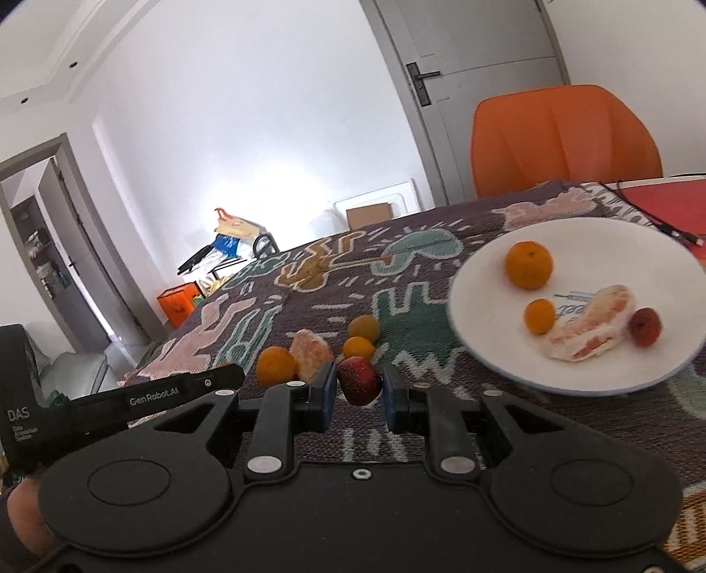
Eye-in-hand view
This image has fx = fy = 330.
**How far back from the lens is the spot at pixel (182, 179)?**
1.93m.

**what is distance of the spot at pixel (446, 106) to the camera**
1.41m.

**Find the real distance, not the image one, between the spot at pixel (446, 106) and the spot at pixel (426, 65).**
0.24m.

